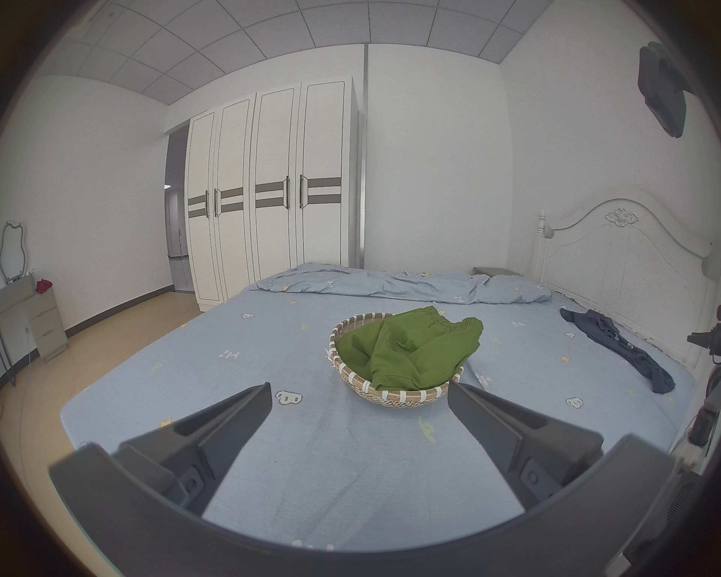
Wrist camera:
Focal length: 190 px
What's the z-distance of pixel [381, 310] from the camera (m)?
0.739 m
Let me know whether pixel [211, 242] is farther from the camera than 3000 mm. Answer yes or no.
No
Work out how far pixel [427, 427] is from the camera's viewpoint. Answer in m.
0.267 m
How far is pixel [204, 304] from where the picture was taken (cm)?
165.0 cm
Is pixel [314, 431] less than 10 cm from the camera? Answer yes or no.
No
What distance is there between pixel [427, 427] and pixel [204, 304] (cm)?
218.2 cm
